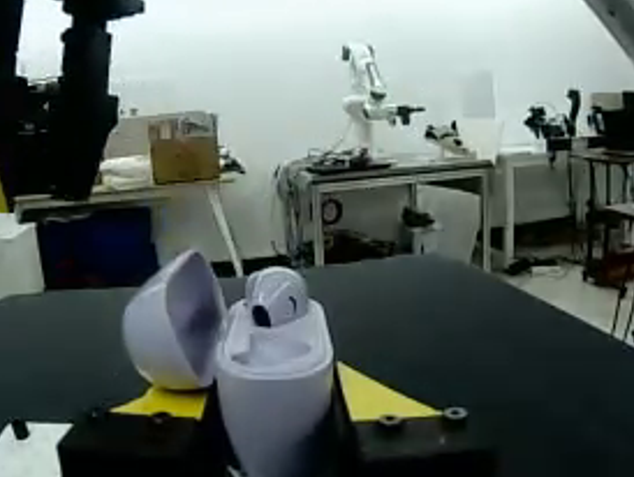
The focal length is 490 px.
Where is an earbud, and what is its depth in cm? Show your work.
Pixel: (274, 290)
Opposite edges: (246, 297), (306, 297)
Span in pixels = 306 - 246 = 60 px
Physical span ~ 1.4 cm
Depth = focal length * physical span / span in pixels = 490 * 1.4 / 60 = 11.4 cm
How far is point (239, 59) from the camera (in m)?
3.04
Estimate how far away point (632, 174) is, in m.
2.82
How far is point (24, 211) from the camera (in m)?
2.52
